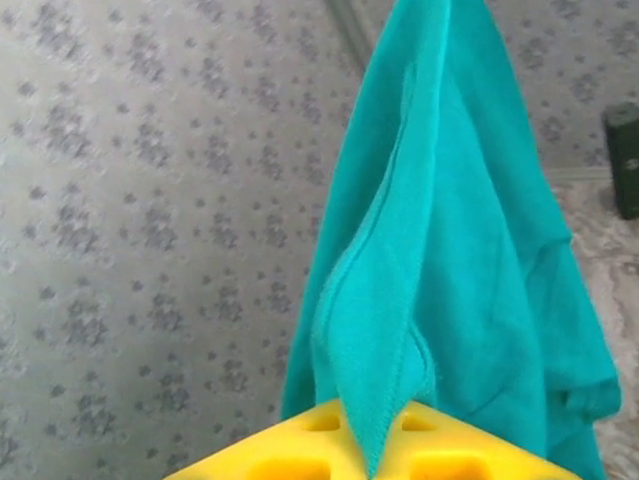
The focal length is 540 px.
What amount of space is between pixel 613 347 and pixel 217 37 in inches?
21.92

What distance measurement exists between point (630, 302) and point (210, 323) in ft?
1.55

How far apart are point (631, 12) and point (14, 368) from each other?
74.6 centimetres

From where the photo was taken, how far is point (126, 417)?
0.54 meters

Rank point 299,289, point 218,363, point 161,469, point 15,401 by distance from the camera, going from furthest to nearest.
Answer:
point 299,289, point 218,363, point 161,469, point 15,401

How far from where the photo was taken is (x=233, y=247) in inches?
25.39

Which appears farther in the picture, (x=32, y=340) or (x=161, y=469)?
(x=161, y=469)

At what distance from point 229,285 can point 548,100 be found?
0.52 m

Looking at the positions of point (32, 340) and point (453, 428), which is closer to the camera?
point (453, 428)

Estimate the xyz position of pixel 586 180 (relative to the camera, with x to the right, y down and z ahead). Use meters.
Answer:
(0.378, -0.084, 0.727)

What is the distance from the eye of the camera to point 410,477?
2.66 inches

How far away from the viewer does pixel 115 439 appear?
532mm

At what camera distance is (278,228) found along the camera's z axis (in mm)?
704

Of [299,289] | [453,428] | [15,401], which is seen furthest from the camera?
[299,289]

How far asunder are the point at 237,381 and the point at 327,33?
0.50 metres

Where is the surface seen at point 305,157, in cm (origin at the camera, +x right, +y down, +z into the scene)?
(-1.8, -11.4, 74.3)

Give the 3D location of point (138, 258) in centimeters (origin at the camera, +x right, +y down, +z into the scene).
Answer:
(-18.0, 1.8, 54.8)

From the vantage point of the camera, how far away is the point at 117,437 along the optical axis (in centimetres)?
53.4

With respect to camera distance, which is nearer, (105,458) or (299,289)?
(105,458)

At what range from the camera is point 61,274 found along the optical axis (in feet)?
1.60

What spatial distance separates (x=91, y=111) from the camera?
1.658 ft

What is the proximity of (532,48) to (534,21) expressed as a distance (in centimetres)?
4.0

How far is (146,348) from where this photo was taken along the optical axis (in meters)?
0.56
